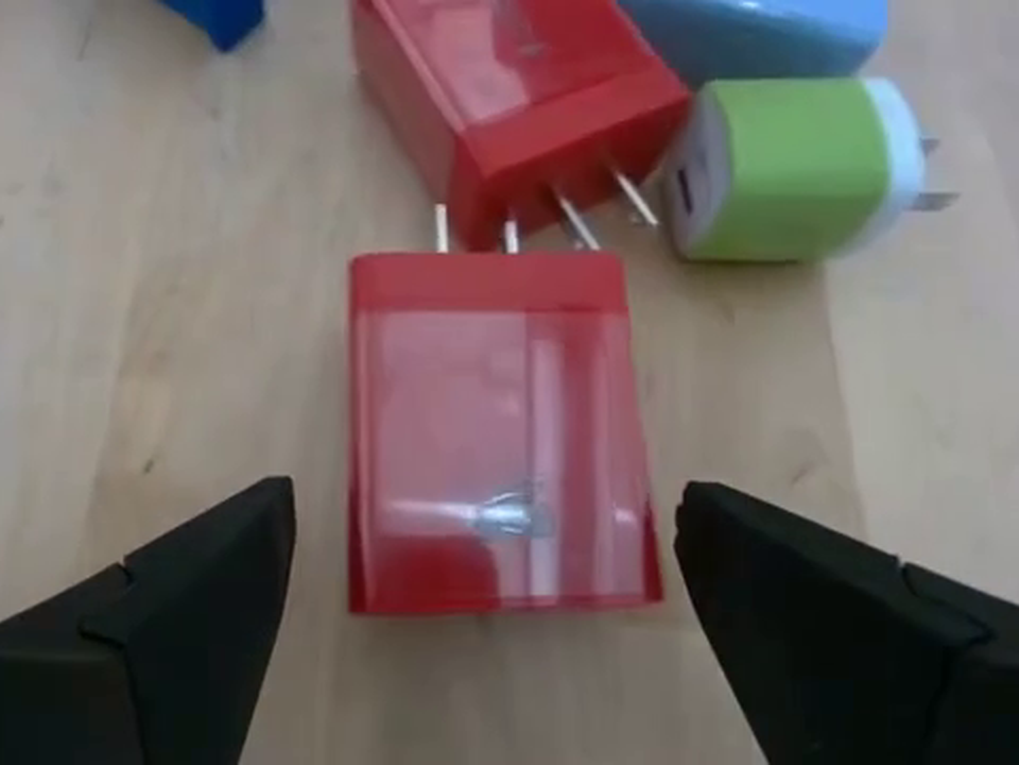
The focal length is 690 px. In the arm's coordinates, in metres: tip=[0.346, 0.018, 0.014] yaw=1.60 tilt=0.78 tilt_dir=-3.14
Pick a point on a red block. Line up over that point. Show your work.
Red block: pixel (506, 432)
Where the gripper would land: (482, 504)
Gap right in the picture ≈ 0.002 m
Gap up in the picture ≈ 0.006 m
Picture right, in the arm's axes = (cos(yaw), sin(yaw)) = (cos(1.60), sin(1.60)) = (-0.029, 1.000)
Picture up, in the arm's axes = (-sin(yaw), cos(yaw)) = (-1.000, -0.029)
Move = gap right × picture right + gap up × picture up = 0.002 × (-0.029, 1.000) + 0.006 × (-1.000, -0.029) = (-0.006, 0.002) m
Goal = tip + move = (0.346, 0.018) + (-0.006, 0.002) = (0.340, 0.020) m
Distance to move = √((-0.006)² + 0.002²) = 0.006 m
Lined up already (within 0.02 m)? 0.006 < 0.02, so yes
